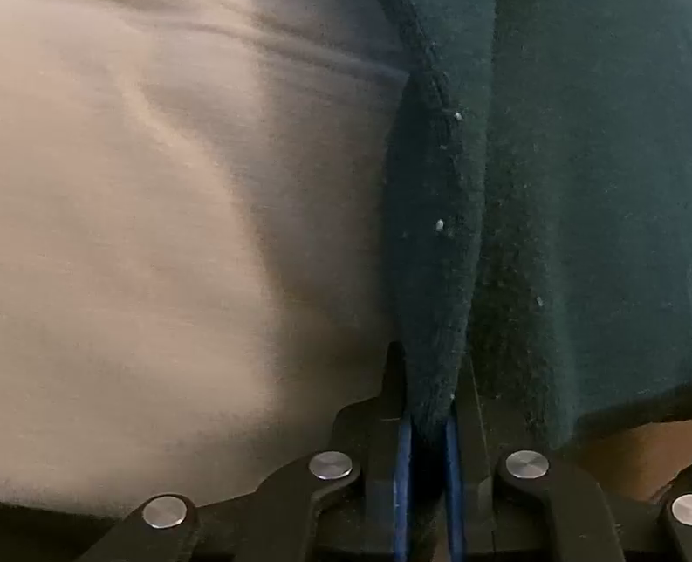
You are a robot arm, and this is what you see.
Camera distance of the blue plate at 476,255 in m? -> Not in this picture
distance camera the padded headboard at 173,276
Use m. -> Not found
How far from the camera would you say the spot at pixel 541,344 is in m? -> 0.11
Give a pixel on a dark green knitted garment, and its distance along the optical axis in m. -> 556,76, 0.13 metres
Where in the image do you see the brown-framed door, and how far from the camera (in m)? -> Not found
